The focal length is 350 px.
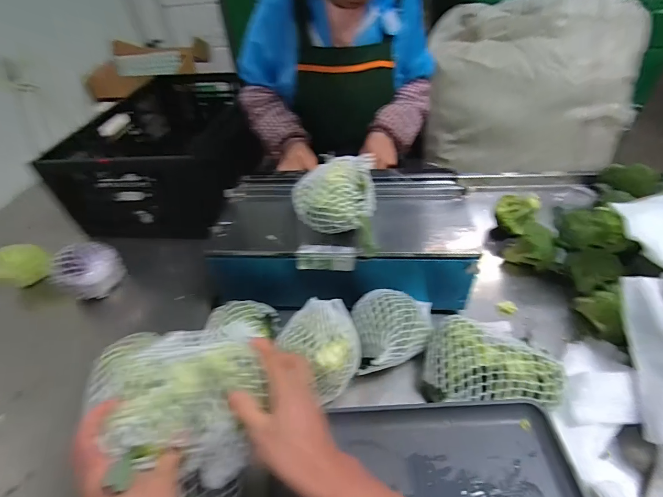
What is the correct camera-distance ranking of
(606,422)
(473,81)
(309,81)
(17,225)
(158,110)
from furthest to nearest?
(473,81), (158,110), (17,225), (309,81), (606,422)

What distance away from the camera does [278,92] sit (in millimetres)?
899

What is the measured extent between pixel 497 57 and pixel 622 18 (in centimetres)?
42.5

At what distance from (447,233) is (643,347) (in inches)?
14.19

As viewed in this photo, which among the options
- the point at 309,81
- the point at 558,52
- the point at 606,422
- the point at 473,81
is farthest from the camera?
the point at 473,81

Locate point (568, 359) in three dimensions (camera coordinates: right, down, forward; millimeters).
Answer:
(431, 202, 627)

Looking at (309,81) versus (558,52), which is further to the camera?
(558,52)

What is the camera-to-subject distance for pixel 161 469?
306mm

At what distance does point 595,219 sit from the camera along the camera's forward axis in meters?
0.716

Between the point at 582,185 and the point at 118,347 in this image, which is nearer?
the point at 118,347

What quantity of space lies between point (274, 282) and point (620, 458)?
641mm

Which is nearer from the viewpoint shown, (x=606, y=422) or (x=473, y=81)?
(x=606, y=422)

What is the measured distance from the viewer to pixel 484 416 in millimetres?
431

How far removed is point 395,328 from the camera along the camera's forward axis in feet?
1.807

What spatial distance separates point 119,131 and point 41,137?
0.413 m

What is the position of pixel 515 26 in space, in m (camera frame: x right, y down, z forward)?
(0.875, -1.055, 1.642)

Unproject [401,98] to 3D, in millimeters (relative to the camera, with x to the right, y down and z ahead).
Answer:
(191, -406, 934)

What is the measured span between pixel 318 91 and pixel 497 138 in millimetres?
1187

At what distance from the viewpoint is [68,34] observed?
5.044 ft

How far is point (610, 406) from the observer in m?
0.509

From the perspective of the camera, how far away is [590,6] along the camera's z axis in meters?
1.364

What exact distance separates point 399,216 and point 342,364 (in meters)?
0.361

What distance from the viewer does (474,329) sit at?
55.6 centimetres
